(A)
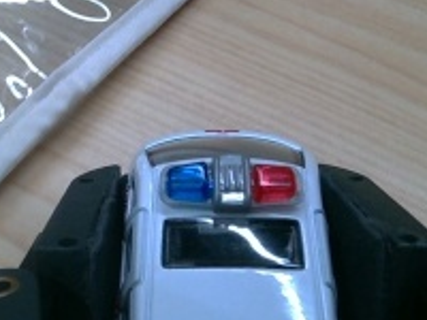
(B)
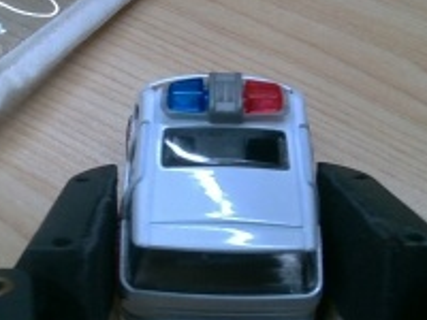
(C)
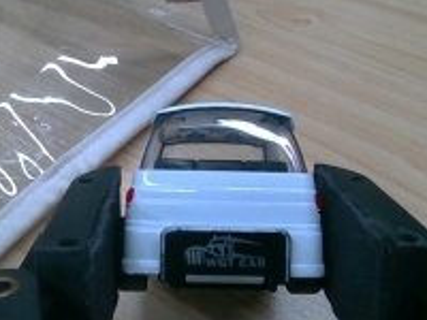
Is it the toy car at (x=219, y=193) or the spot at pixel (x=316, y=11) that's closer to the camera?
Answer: toy car at (x=219, y=193)
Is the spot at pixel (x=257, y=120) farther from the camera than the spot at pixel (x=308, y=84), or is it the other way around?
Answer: spot at pixel (x=308, y=84)
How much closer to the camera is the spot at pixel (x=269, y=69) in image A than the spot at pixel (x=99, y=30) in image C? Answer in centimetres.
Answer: 7.4
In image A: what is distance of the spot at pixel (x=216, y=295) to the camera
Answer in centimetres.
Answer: 7.1
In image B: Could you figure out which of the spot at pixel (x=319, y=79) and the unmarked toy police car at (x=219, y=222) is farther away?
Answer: spot at pixel (x=319, y=79)
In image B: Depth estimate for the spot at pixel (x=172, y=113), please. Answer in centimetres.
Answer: 9.0
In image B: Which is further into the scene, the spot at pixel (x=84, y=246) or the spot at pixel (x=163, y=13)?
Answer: spot at pixel (x=163, y=13)
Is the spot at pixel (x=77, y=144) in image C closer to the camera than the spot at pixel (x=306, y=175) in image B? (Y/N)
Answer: N.
